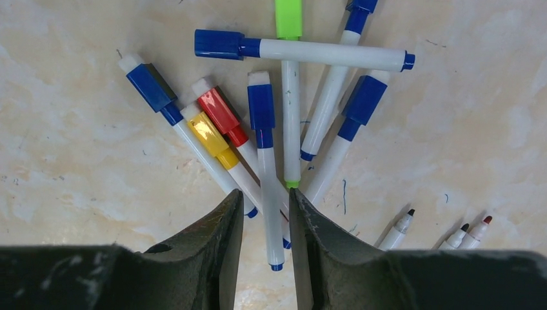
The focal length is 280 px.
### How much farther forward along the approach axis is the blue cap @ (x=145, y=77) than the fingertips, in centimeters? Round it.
4

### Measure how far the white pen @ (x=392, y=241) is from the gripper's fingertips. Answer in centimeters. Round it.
9

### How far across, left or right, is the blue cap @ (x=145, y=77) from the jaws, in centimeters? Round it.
left: 6

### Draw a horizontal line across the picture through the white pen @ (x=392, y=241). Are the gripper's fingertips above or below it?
above

